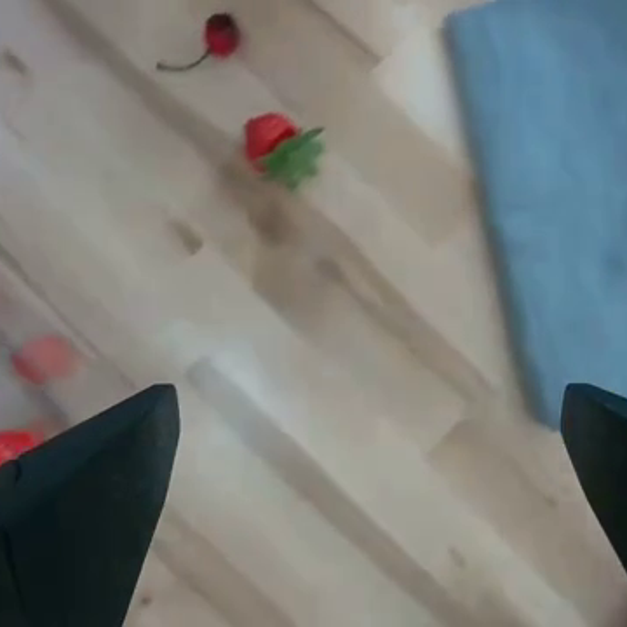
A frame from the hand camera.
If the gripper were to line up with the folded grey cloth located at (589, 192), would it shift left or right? right
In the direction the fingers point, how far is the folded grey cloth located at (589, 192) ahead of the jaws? 22.4 cm
